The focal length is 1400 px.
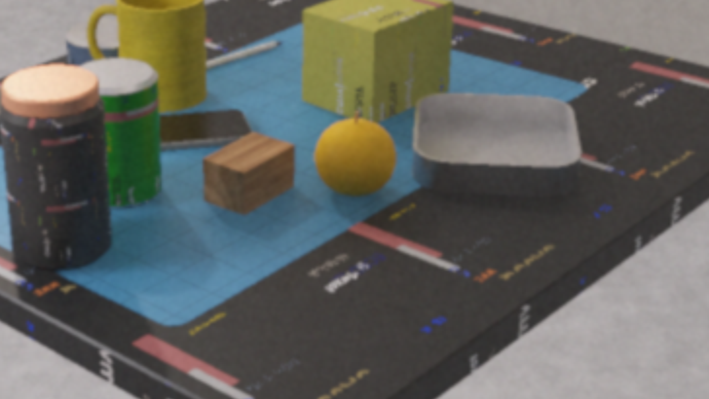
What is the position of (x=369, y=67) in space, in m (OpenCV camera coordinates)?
(0.014, -0.122, 1.302)

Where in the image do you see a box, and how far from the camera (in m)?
(376,51), 1.295 m

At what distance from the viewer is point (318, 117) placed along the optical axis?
4.398 feet

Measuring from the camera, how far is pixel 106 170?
1058mm

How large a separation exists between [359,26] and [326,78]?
0.073 meters

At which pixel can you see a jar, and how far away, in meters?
[55,168], 1.019 meters

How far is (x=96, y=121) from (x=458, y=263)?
298 mm

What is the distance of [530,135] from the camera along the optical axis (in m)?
1.306

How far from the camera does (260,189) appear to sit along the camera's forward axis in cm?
116.4

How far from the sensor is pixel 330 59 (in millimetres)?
1332

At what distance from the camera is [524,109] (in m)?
1.327

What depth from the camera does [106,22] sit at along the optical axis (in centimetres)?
147.3

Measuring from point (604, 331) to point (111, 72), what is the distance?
1.841 m

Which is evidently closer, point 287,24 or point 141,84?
point 141,84

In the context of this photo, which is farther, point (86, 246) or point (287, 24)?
point (287, 24)

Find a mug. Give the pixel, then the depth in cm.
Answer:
(162, 37), 131.1 cm

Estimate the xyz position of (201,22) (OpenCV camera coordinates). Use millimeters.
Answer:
(-146, -170, 1335)

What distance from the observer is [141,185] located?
3.787ft

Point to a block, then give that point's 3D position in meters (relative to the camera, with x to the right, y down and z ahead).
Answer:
(248, 174), at (-0.086, -0.021, 1.143)

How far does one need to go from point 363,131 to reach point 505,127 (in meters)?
0.205
